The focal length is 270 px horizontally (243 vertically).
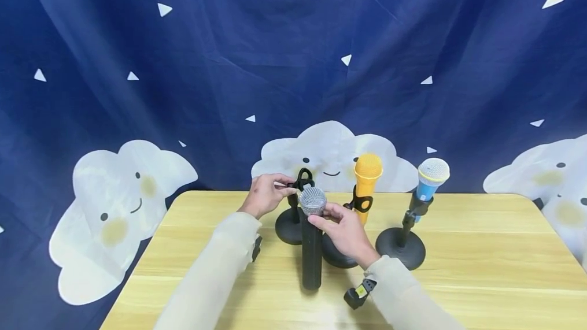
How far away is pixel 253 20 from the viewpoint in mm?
472

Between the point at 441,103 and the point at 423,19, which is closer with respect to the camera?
the point at 423,19

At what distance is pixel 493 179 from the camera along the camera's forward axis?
0.689 meters

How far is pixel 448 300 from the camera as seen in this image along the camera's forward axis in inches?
20.96

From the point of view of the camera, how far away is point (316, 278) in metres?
0.544

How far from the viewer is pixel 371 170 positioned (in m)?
0.454

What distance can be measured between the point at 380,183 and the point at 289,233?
297mm

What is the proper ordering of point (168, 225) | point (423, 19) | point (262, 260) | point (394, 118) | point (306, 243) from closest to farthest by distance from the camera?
point (423, 19), point (306, 243), point (394, 118), point (262, 260), point (168, 225)

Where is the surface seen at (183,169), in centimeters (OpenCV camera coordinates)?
(-33.5, 1.4, 86.3)

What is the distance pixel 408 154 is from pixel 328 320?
44.2 centimetres

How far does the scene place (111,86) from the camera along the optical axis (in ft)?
1.957

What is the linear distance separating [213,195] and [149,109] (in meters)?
0.319

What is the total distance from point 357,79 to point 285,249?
462 millimetres

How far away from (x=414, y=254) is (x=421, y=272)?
0.135ft

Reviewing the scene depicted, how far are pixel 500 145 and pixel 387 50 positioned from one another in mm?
390

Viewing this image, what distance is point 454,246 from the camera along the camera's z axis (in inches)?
24.28

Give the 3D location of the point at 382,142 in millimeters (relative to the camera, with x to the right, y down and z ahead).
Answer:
(219, -60, 647)

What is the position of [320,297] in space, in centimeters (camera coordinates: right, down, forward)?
(5.9, 31.0, 58.6)

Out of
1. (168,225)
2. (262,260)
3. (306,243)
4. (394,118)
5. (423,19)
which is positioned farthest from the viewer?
(168,225)

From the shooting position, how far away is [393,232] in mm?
643

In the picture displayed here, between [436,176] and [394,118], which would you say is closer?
[436,176]

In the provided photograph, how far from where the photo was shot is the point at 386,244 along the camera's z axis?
628 millimetres

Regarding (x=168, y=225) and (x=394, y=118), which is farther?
(x=168, y=225)
